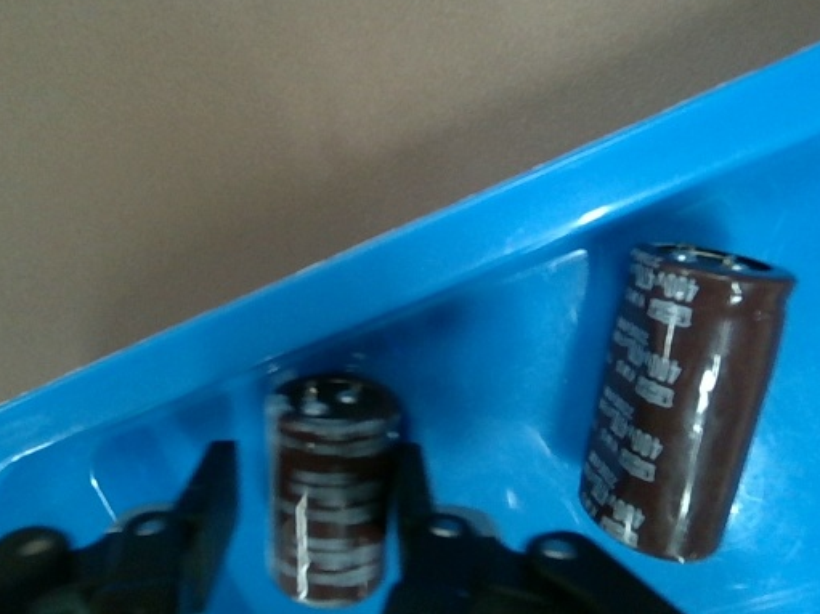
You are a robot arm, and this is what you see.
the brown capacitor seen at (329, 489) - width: 0.027 m.
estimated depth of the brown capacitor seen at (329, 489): 0.132 m.
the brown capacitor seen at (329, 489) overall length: 0.053 m.
